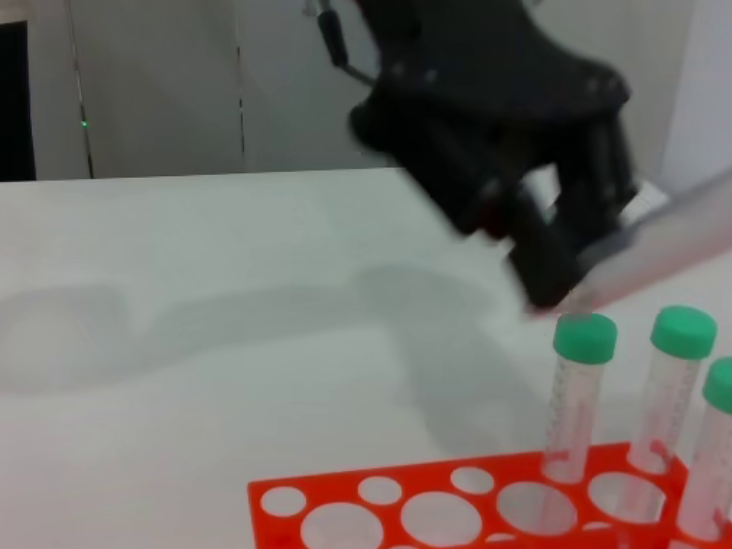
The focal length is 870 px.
> Let me check the distance from the rack @ (269,541) to the spot at pixel (342,250).
Options: 80.7 cm | 38.7 cm
38.7 cm
> In this picture, how far from the camera is the spot at pixel (624,470)?
Options: 68.9 cm | 39.8 cm | 22.9 cm | 13.2 cm
39.8 cm
> Any idea how far the spot at pixel (624,470) is from the spot at pixel (146,422)?
Options: 19.4 cm | 57.2 cm | 39.9 cm | 27.8 cm
27.8 cm
> Estimate the camera's range to the rack @ (269,541).
Options: 63.2 cm | 21.0 cm | 36.4 cm
36.4 cm
> Does the gap between the lens and the spot at pixel (696,489) exceed 50 cm?
Options: Yes | No
No
> Distance of the spot at pixel (342,250) from the lens?
Options: 140.9 cm | 72.9 cm
72.9 cm
> I'd like to know how much farther the spot at pixel (88,166) is than the spot at pixel (146,422) from where the camera is.
Options: 215.9 cm | 88.0 cm | 137.8 cm | 338.2 cm
137.8 cm
